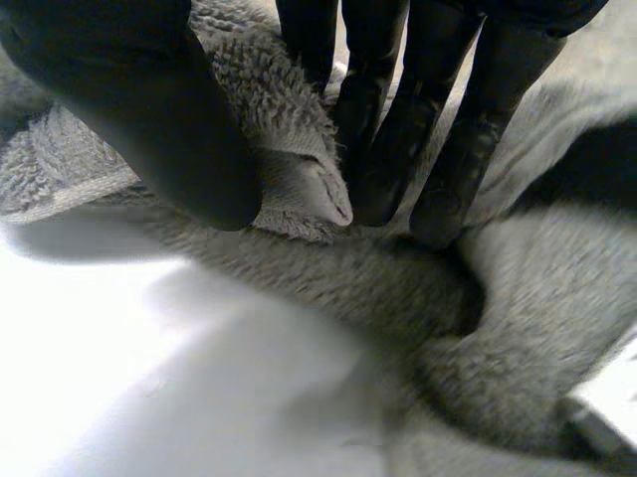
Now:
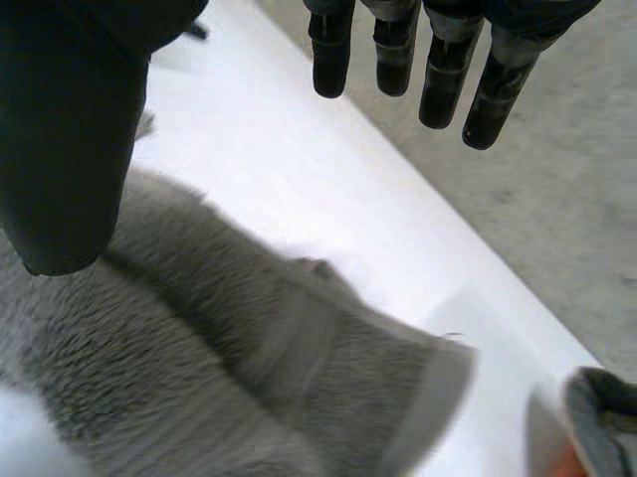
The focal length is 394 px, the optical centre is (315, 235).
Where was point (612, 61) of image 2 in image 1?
out of view
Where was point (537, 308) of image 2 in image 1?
out of view
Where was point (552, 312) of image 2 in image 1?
out of view
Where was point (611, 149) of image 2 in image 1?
out of view
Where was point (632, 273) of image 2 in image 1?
out of view
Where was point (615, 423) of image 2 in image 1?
out of view
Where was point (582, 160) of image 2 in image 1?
out of view
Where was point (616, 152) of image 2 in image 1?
out of view
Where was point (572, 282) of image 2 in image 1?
out of view
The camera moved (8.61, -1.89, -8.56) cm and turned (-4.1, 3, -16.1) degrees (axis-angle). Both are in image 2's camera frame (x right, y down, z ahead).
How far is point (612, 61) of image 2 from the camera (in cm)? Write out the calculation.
In image 1: out of view, so can't triangulate
Depth ≈ 51.5 cm
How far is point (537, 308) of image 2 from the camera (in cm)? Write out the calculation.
In image 1: out of view, so can't triangulate
Depth ≈ 58.5 cm
